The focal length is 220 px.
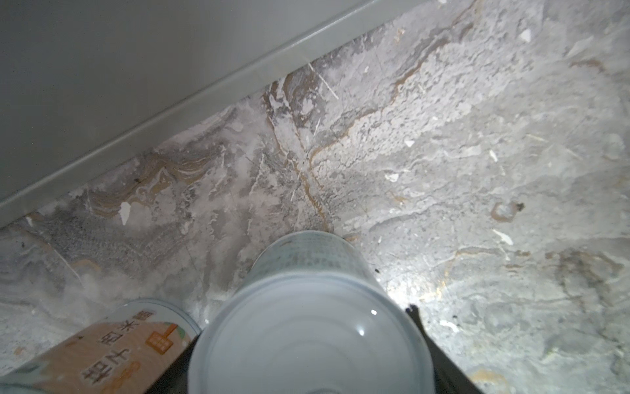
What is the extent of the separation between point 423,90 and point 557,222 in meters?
0.099

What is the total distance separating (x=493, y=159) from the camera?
0.390ft

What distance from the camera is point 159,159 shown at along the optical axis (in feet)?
0.420

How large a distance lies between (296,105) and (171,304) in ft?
0.434

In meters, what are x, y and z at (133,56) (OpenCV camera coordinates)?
(-0.097, -0.076, 0.123)

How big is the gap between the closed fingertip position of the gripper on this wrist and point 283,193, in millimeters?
66

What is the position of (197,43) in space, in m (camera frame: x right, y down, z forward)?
(-0.060, -0.081, 0.120)

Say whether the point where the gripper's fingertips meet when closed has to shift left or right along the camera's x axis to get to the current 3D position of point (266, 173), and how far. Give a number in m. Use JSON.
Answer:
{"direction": "left", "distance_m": 0.023}

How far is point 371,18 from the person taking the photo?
0.112 m

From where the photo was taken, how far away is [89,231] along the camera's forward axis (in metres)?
0.134

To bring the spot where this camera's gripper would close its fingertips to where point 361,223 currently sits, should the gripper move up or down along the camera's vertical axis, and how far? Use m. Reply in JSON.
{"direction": "up", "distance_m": 0.040}

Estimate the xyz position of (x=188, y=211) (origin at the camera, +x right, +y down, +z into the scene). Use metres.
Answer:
(-0.071, 0.004, 0.130)

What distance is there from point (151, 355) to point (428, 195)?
15.7 centimetres

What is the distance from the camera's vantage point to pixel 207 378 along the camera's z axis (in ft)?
0.213

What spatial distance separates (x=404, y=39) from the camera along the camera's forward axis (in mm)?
117

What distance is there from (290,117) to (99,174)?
4.53 inches

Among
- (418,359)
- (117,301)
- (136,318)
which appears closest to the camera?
(418,359)

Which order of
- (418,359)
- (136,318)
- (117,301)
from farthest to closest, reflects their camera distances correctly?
(117,301)
(136,318)
(418,359)

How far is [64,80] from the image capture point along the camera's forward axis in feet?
0.414

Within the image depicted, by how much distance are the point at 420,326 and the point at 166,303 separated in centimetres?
15.0

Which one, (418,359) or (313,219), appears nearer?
(418,359)

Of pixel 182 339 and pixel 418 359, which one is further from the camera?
pixel 182 339

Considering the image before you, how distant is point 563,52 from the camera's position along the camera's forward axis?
0.114 meters

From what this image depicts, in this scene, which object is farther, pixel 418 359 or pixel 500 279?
pixel 500 279

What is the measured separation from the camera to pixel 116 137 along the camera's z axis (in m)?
0.128

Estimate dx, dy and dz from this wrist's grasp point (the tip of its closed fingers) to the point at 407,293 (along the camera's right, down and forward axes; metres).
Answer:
(0.057, -0.002, 0.033)

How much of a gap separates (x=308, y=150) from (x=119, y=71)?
114mm
